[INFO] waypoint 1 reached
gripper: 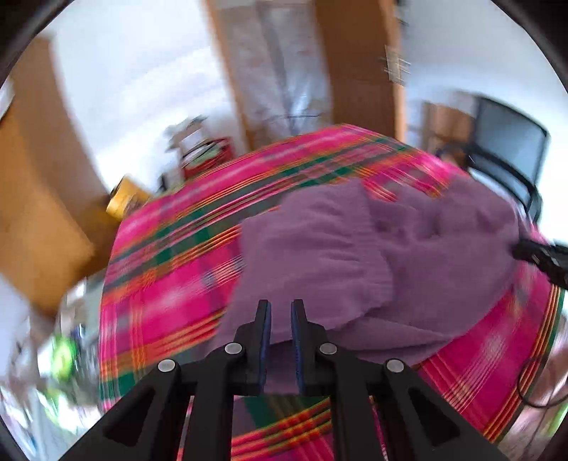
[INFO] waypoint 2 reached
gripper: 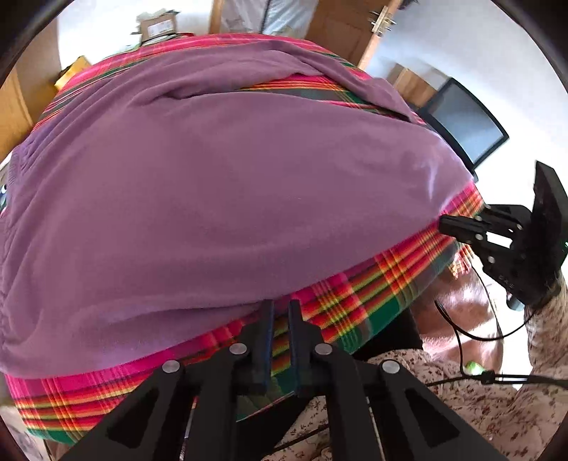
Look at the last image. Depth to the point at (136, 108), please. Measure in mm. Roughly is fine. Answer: 141 mm
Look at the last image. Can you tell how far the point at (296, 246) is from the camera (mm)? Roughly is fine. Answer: 141 mm
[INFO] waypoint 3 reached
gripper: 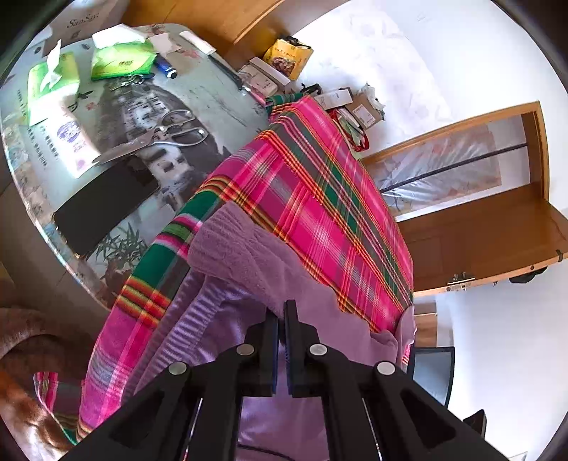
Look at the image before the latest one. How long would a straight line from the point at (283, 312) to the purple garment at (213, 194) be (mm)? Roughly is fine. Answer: 88 mm
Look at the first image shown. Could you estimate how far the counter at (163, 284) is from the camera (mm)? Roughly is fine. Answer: 286 mm
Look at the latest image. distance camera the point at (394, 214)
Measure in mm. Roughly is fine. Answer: 1871 mm
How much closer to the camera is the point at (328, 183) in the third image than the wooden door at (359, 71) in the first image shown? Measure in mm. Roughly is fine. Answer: 502 mm
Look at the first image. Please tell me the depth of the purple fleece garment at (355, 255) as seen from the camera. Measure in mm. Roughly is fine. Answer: 187 mm
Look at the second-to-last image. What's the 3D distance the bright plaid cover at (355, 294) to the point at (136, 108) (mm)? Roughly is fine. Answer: 254 mm
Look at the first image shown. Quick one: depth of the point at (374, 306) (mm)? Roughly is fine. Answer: 161 mm
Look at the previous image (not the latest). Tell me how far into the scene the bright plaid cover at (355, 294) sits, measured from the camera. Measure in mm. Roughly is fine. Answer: 146 mm
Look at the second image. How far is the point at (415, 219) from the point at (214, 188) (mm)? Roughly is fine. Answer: 187 mm
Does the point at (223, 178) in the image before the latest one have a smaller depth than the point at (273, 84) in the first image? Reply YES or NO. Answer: YES
